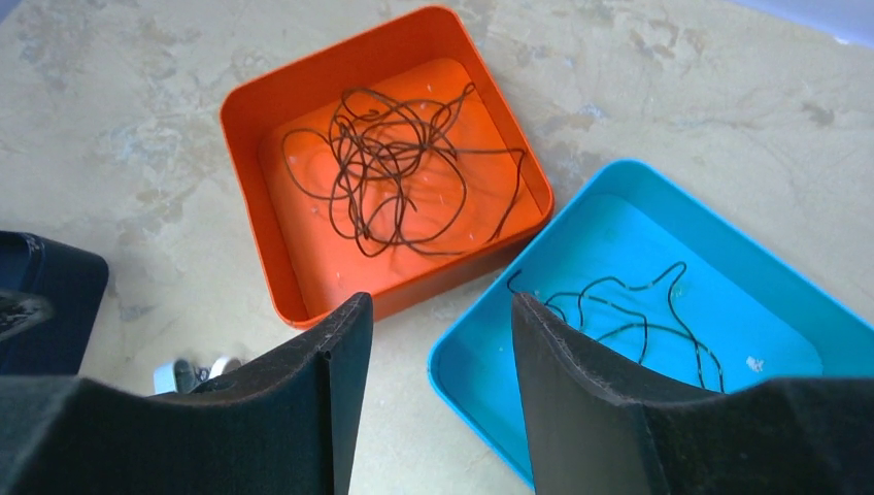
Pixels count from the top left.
Is the orange tray seen at (413, 59) to the right of the fingers? Answer yes or no.
no
Is the blue tray seen at (778, 330) located at a straight-line distance greater than 200 mm from the gripper's fingertips? Answer yes or no.
yes
Can you tell me whether moving the gripper 600 mm forward would leave its fingertips short of the orange tray seen at (413, 59)? Answer yes or no.
no
To get the blue tray seen at (778, 330) onto the orange tray seen at (413, 59), is the required image direction down or up?
up
